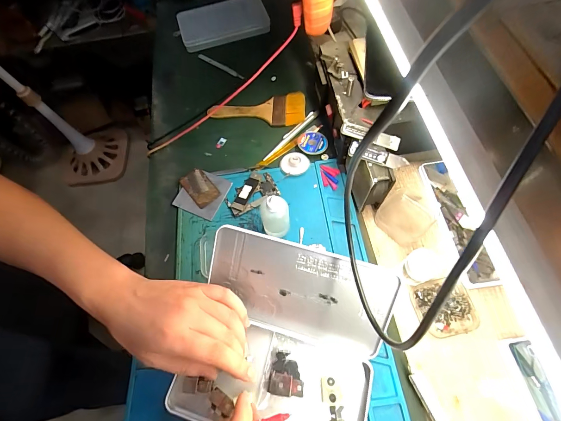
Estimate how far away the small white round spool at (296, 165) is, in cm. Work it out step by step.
Endpoints: (279, 163), (310, 163)
True span: about 4.7 cm
Span in the image = 310 - 279 = 31 px
Focal length: about 300 px
Depth = focal length * true span / span in the image = 300 * 4.7 / 31 = 45.5 cm
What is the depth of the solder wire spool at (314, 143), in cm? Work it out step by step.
Endpoints: (297, 143), (328, 143)
True span: about 4.8 cm
Span in the image = 328 - 297 = 31 px
Depth = focal length * true span / span in the image = 300 * 4.8 / 31 = 46.5 cm
